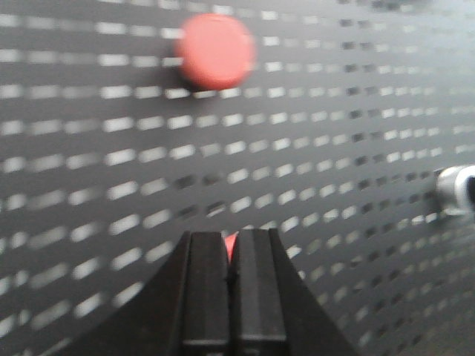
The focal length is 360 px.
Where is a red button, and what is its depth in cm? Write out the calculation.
Position in the image: (215, 47)
Opposite edges: (215, 14), (215, 89)
Apparent size = 89 − 14 = 75 px
Real size ≈ 3.7 cm
Depth = focal length × real size ÷ apparent size = 360 × 3.7 ÷ 75 = 17.8 cm
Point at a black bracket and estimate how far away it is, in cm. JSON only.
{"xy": [205, 305], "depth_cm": 7.9}
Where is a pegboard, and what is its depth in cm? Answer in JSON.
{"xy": [323, 150], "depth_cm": 23.6}
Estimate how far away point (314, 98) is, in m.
0.24
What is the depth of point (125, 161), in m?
0.18
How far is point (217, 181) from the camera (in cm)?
20.1
